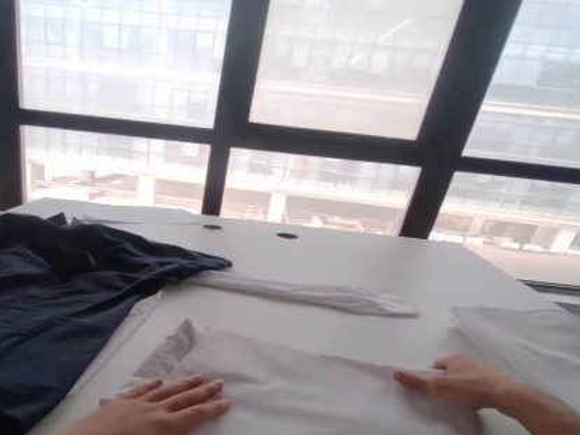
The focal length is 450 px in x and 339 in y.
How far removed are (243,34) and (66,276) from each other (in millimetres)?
1272

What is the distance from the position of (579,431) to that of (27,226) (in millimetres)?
843

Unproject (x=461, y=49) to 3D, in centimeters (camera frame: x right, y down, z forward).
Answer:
(55.7, -73.9, 164.1)

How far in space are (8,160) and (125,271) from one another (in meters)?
1.363

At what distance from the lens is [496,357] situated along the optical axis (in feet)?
1.958

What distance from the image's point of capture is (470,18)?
162.5 cm

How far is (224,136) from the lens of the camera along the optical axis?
159.5 centimetres

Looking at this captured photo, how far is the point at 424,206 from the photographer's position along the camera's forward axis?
6.158 feet

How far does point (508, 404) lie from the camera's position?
400mm

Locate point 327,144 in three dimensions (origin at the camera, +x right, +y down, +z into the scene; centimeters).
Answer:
(12.3, -34.7, 169.5)

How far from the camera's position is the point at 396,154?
5.667 feet

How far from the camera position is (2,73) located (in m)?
1.516

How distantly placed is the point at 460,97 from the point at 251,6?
32.07 inches

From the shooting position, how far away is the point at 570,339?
2.236 ft

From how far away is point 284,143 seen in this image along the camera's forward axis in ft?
5.405

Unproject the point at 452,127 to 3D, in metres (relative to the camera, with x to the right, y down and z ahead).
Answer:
(0.559, -0.417, 1.712)
